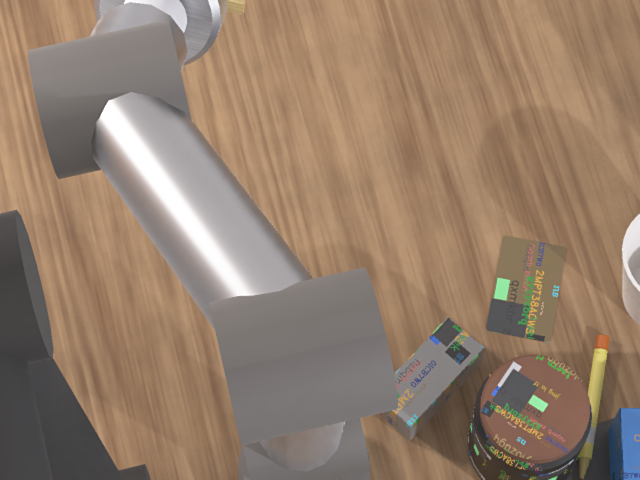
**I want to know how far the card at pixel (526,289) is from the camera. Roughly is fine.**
1.5m

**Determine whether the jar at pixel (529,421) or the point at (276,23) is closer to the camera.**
the jar at pixel (529,421)

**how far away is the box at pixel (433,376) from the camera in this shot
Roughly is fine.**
1.4m

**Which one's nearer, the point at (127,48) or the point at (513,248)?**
the point at (127,48)

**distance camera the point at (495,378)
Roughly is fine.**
1.3m

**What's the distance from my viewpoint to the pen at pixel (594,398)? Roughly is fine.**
1.4m

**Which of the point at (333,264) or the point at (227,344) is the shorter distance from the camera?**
the point at (227,344)

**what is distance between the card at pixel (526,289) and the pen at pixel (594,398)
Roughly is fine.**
0.1m

